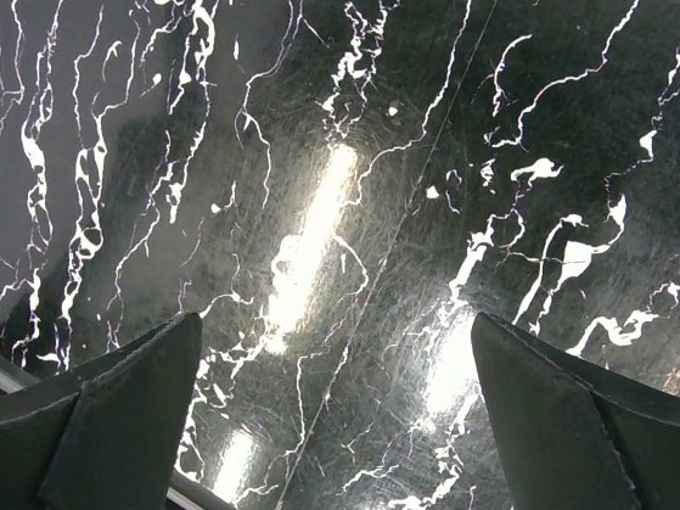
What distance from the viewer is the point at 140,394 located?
0.104 meters

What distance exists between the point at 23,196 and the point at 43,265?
5.4 centimetres

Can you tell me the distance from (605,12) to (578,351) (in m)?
0.163

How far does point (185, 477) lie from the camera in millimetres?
346

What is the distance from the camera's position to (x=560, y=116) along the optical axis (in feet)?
0.758

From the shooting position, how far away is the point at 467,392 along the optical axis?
0.266 metres

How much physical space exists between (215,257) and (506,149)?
18.6cm

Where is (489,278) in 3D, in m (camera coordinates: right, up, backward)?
(0.080, -0.012, -0.254)

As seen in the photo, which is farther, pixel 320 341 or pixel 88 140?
pixel 88 140

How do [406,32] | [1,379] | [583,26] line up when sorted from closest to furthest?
[583,26]
[406,32]
[1,379]

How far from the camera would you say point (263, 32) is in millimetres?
274

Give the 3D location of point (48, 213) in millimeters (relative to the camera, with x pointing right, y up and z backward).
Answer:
(-216, 31, -350)

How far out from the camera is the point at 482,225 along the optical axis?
25.1 cm

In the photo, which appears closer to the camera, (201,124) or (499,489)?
(499,489)

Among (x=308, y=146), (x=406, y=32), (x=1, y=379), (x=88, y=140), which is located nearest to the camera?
(x=406, y=32)

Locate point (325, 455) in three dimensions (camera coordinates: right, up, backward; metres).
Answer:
(-0.009, -0.129, -0.303)

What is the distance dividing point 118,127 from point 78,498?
288 millimetres

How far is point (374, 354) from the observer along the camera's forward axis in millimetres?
282

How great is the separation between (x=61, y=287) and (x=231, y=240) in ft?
0.512

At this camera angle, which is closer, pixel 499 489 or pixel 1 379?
pixel 499 489

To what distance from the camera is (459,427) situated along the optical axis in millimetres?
271

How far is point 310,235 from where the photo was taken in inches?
11.16

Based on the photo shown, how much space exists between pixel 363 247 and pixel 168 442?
172 millimetres
